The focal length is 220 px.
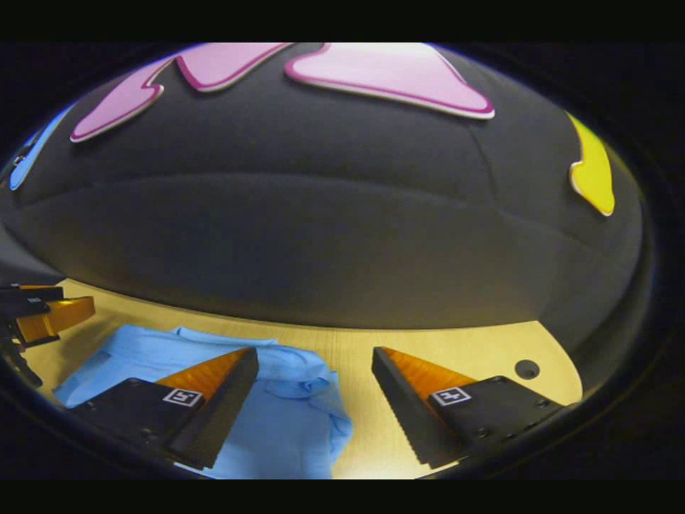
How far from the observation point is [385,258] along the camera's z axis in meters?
0.20

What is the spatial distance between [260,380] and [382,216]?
223 millimetres

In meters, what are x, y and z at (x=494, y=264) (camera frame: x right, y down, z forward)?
(0.191, 0.005, 0.212)

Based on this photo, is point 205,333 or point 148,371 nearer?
point 148,371

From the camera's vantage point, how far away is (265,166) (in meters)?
0.14

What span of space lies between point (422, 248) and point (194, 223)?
0.22 metres

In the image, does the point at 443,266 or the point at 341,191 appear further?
the point at 443,266

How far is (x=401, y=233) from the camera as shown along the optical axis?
7.35 inches

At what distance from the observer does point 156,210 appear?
14.7 cm

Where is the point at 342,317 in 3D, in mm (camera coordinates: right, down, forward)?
(1, 86, 266)

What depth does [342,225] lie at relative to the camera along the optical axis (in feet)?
0.59

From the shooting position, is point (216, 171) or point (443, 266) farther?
point (443, 266)

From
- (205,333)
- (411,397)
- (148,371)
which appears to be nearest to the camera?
(411,397)

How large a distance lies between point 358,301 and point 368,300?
0.01m

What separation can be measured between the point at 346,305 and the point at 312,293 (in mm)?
45

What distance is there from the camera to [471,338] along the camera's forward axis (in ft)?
0.93

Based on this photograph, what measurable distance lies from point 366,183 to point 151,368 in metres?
0.33

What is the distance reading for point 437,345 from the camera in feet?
0.88

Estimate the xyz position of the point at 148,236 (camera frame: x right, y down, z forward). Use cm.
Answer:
(-21.6, -3.4, 16.5)

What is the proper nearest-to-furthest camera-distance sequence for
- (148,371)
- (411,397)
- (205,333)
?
(411,397), (148,371), (205,333)

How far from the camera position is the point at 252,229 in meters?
0.18

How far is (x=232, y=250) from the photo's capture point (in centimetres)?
18.8

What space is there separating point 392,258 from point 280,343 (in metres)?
0.18
